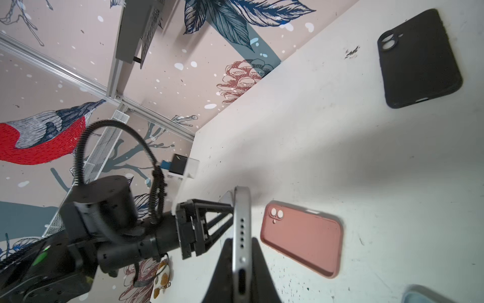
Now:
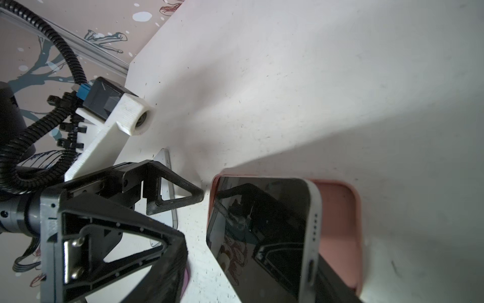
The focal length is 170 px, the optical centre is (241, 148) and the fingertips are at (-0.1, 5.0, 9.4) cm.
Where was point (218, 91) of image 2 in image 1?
[264, 155]
